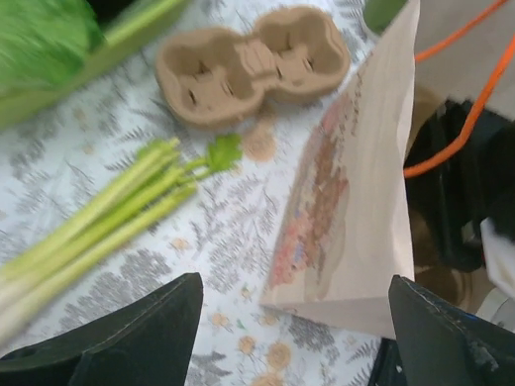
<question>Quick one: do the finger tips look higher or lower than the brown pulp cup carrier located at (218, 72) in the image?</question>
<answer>lower</answer>
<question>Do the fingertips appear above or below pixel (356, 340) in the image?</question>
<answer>above</answer>
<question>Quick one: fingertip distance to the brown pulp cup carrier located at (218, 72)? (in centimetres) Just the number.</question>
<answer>37.9</answer>
